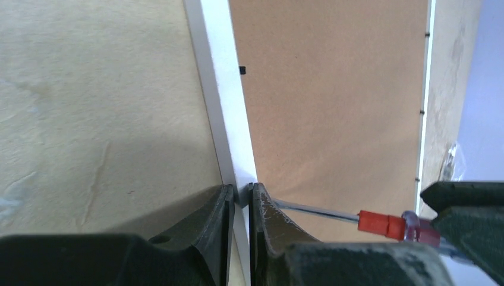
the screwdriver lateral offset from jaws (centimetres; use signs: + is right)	8.6
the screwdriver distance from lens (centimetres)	13.1
